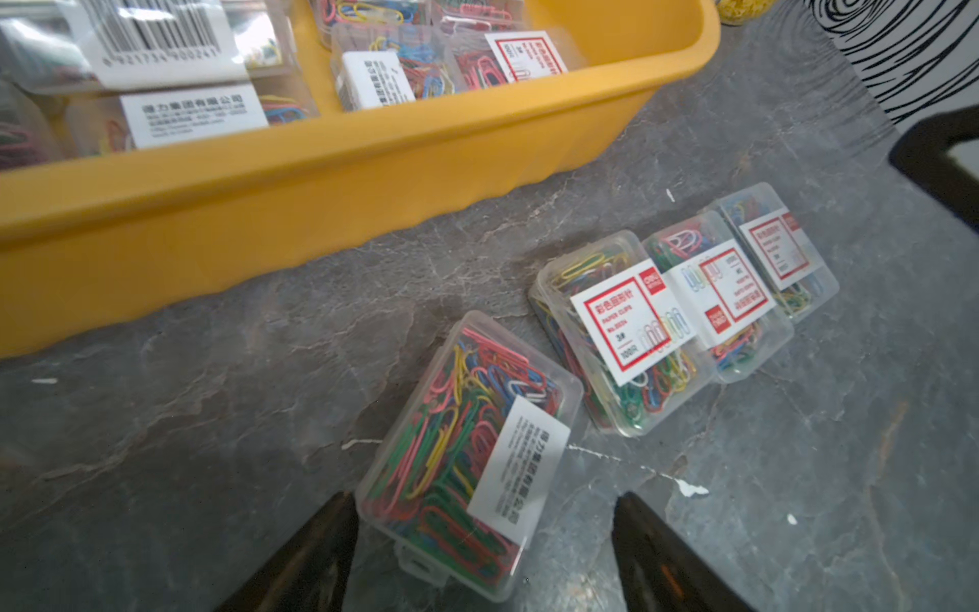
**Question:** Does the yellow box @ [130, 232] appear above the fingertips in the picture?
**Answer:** yes

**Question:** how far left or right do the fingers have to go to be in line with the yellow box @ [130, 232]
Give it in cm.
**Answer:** 7.0 left

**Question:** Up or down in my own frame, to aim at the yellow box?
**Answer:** up

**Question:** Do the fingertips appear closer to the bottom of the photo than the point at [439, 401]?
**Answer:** yes

